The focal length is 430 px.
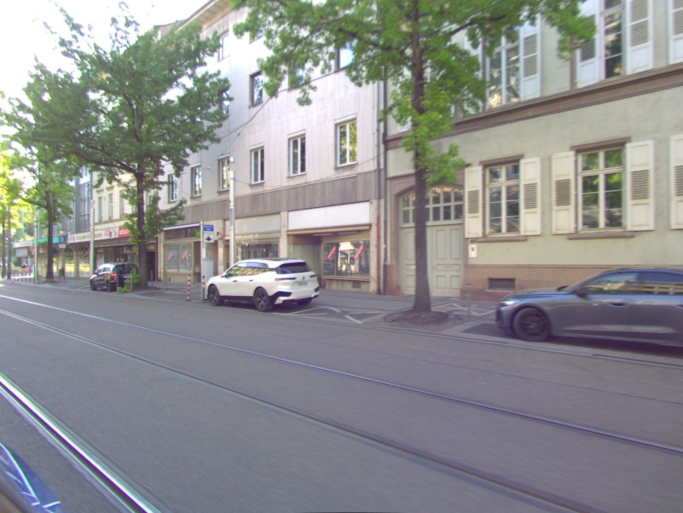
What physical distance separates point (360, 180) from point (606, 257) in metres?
9.61

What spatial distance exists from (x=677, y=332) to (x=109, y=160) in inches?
1058

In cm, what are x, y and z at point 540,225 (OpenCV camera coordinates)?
(611, -91, 1287)

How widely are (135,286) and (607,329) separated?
22.0 m

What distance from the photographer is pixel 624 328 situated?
23.4 feet

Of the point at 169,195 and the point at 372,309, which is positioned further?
the point at 169,195

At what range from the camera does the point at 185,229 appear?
2780 centimetres

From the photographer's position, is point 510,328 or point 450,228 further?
point 450,228

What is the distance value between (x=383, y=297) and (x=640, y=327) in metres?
10.1

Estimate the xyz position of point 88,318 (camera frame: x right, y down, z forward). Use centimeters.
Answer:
(-731, 174, 1255)

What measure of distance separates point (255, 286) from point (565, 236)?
972cm

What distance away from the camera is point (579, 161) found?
485 inches

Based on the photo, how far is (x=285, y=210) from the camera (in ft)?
69.5

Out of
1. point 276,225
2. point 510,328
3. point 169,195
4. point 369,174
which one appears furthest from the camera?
point 169,195

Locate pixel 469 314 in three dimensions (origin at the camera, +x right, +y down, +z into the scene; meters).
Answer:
(3.36, 1.48, 11.03)

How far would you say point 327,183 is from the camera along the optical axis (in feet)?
63.1

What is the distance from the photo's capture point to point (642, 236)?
36.5ft

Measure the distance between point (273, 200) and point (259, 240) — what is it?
7.67 feet

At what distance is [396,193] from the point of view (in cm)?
1666

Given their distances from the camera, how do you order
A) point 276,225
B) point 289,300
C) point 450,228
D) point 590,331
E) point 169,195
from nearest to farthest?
point 590,331 < point 289,300 < point 450,228 < point 276,225 < point 169,195

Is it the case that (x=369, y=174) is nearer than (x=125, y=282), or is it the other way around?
(x=369, y=174)

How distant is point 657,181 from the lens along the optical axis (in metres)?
10.9

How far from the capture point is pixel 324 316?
12746mm
